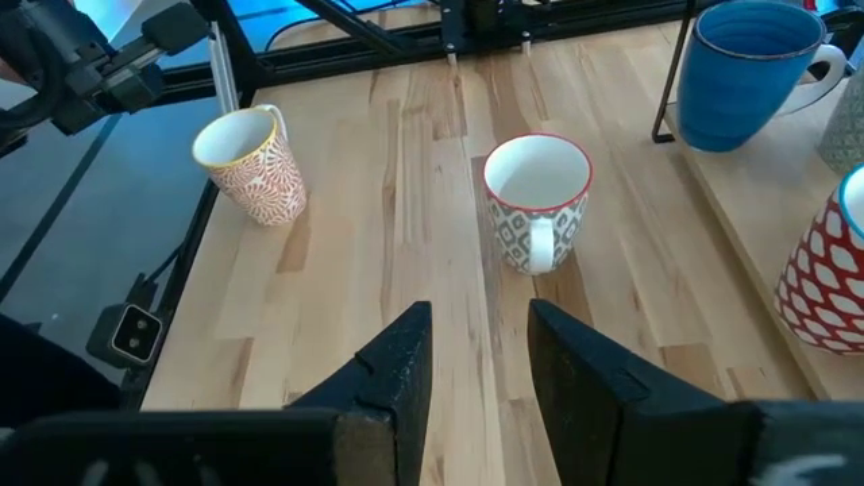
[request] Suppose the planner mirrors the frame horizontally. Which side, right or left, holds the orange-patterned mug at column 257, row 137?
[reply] right
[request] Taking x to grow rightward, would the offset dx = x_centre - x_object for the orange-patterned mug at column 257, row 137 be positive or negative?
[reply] positive
